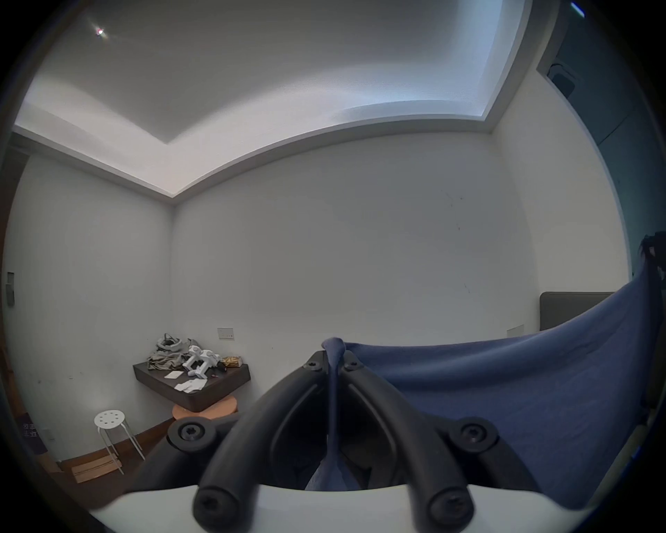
So how far away from us is point [242, 180] in this picture? Use m. Number only. Answer: 1.50
need distance point [434, 180] to point [321, 274]
Use m. Number only. Answer: 1.02
how far away is point [466, 209] from the camera in this shot
Use m. Number only. Answer: 1.11
Could you work out the distance between point [242, 180] and point [298, 226]? Use m. Number only. Answer: 0.74
Guess how far point [476, 136] is from the lens. Use m. Number only. Answer: 1.11
Estimate the camera's range to point [434, 180]. Use m. Number only. Answer: 1.17
